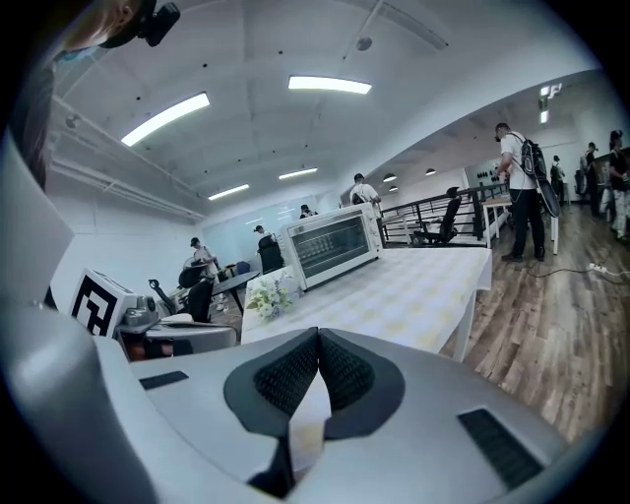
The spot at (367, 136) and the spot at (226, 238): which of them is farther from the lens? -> the spot at (226, 238)
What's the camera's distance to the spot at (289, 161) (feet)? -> 15.1 feet
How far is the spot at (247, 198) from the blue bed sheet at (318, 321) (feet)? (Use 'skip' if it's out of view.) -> skip
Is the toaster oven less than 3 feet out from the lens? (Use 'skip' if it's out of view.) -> yep
